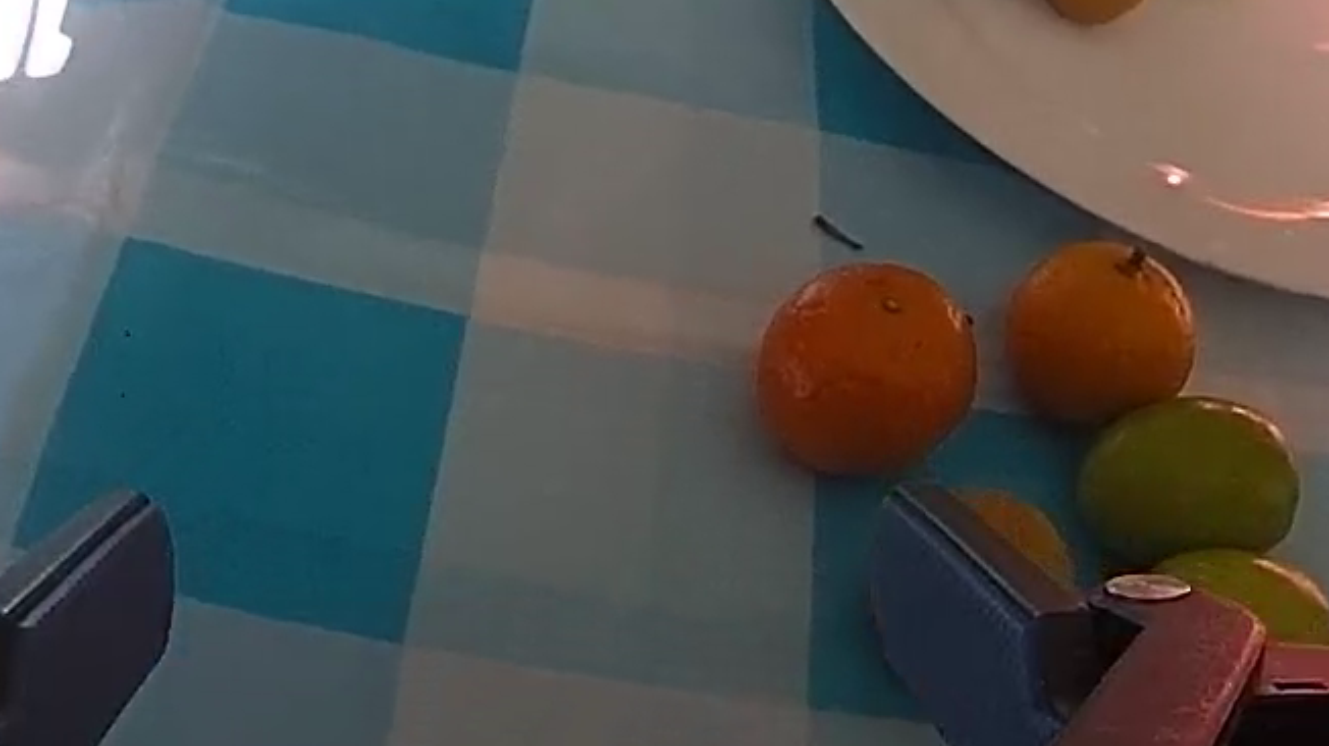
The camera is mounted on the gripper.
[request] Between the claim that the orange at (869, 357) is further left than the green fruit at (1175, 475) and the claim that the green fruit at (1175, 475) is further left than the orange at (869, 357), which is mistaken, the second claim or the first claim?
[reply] the second claim
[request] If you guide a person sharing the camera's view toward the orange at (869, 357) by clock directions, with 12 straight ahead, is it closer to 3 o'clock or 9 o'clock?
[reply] 3 o'clock
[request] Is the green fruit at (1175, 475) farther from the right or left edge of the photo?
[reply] left
